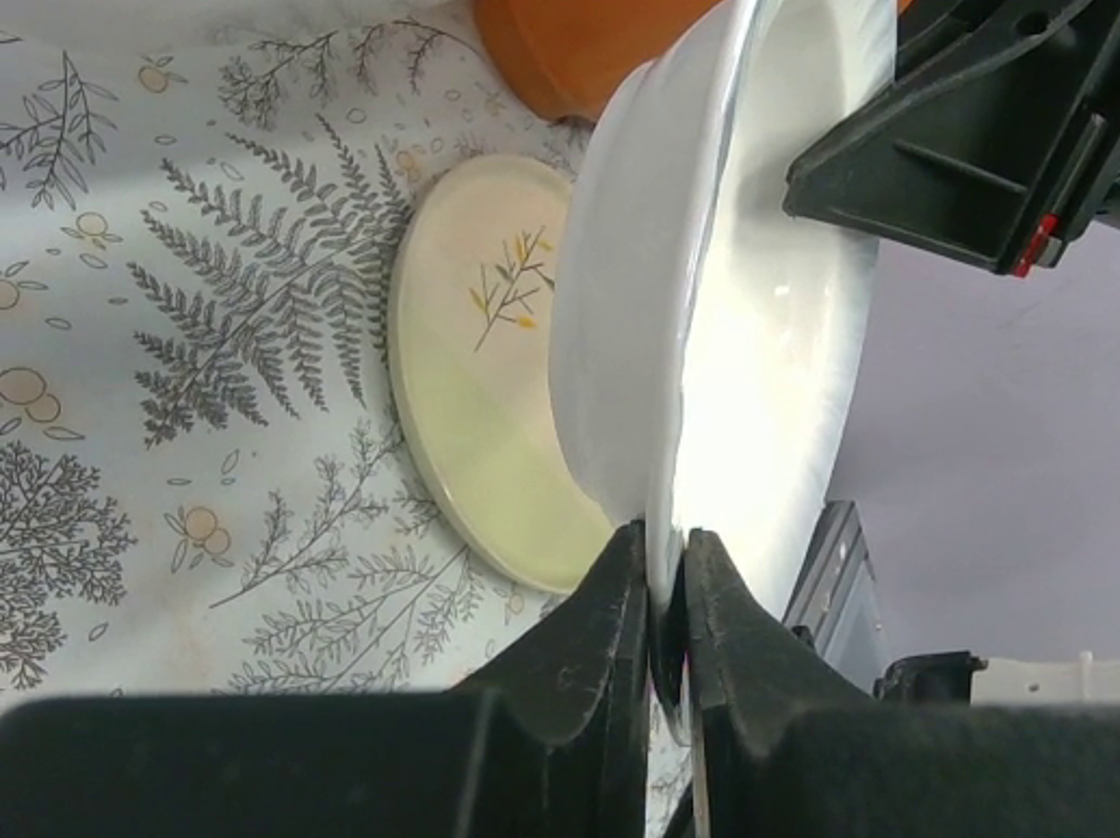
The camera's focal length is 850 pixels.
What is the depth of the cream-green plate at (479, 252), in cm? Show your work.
Physical size ≈ 18.7 cm
Edge pixels: (465, 163), (518, 582)
Apparent size = √((518 − 465)² + (582 − 163)²) = 422 px
Distance = focal length × physical size ÷ apparent size = 850 × 18.7 ÷ 422 = 37.7 cm
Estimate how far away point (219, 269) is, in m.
0.27
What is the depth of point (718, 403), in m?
0.21
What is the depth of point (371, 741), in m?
0.03
